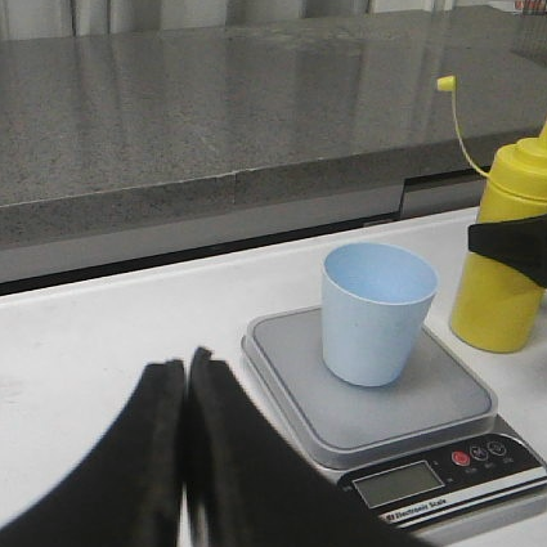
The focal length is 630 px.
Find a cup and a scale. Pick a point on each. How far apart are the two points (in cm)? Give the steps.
Cup: at (380, 286), depth: about 46.0 cm
Scale: at (420, 447), depth: about 42.3 cm
Gap across the image: about 10.6 cm
Depth gap = 46.0 - 42.3 = 3.7 cm
Distance = sqrt(gap across the image^2 + depth gap^2) = sqrt(10.6^2 + 3.7^2) = 11.2 cm
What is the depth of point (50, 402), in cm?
48.9
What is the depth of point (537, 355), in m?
0.530
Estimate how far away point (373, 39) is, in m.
1.086
